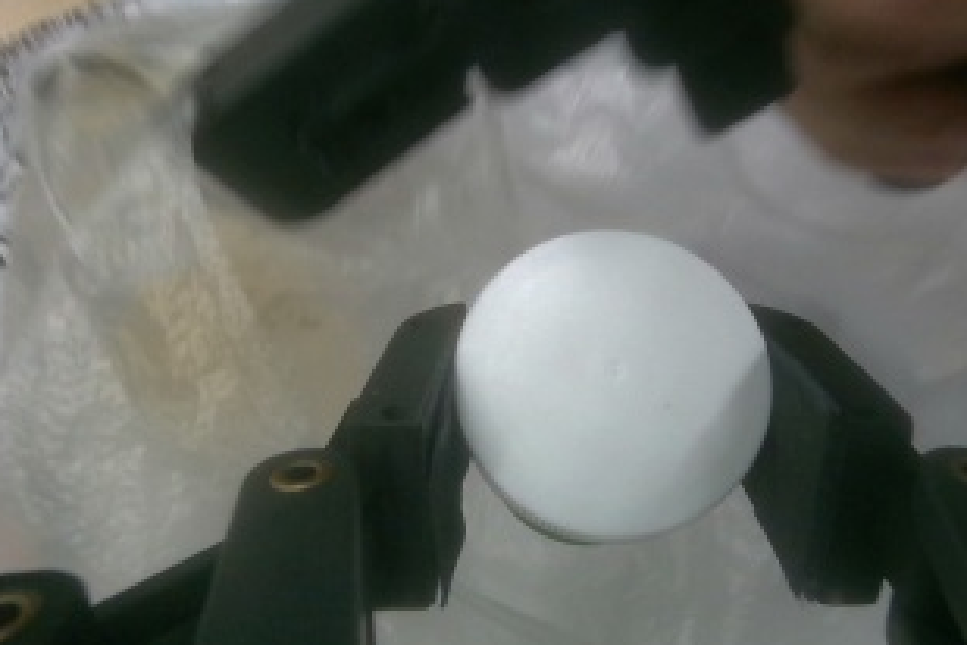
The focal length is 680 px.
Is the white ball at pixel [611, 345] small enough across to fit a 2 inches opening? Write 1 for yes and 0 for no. 1
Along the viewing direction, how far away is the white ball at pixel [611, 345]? Around 3.3 inches.
